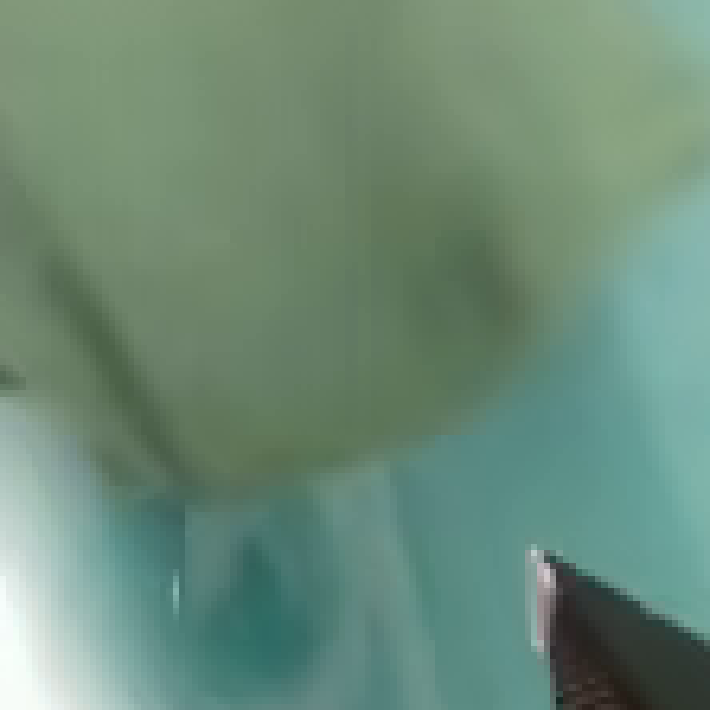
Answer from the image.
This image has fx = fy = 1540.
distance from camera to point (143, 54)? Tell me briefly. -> Estimated at 391 millimetres.
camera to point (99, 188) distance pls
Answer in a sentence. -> Its depth is about 384 millimetres.
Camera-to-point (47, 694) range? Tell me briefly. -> Roughly 364 millimetres.
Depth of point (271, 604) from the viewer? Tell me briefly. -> Looks like 376 millimetres.
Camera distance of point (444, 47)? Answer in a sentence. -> Its depth is about 402 millimetres.
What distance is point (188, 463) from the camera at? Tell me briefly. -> Estimated at 379 millimetres.
